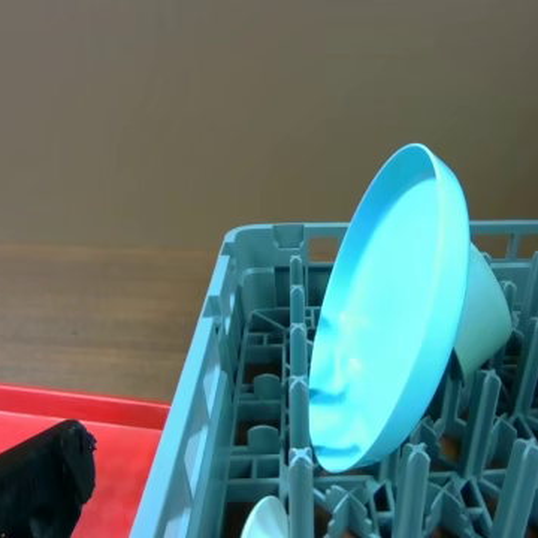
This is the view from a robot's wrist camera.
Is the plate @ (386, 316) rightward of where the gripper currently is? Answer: Yes
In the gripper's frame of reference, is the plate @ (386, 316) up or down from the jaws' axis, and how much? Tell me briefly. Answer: You'd move 9.1 centimetres down.
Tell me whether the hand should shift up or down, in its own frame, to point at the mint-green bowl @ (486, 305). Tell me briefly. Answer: Move down.
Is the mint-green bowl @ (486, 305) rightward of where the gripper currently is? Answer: Yes
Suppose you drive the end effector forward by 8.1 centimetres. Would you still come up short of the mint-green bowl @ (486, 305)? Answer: Yes
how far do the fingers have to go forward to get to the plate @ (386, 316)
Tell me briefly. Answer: Approx. 20.7 centimetres.
